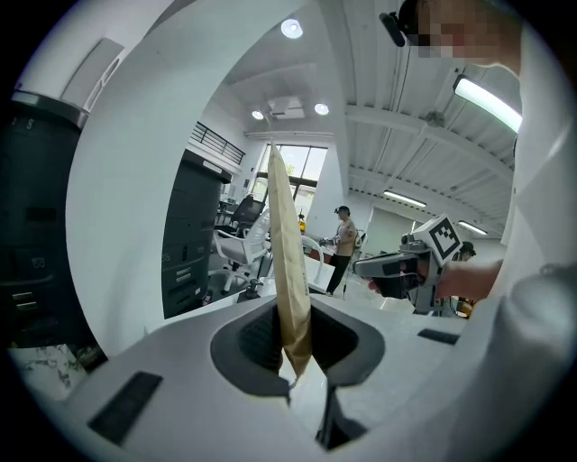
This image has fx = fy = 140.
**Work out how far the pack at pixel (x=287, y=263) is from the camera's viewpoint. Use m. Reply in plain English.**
Measured from the camera, the pack at pixel (x=287, y=263) is 0.09 meters away.

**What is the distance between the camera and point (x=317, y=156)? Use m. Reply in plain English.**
Point (x=317, y=156) sits 5.43 meters from the camera.

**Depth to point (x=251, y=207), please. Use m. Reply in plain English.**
The camera depth at point (x=251, y=207) is 2.16 meters.

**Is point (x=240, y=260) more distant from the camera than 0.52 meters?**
yep

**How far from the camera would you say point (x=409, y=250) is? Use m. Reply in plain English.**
Along the camera's viewing axis, point (x=409, y=250) is 0.20 meters out.

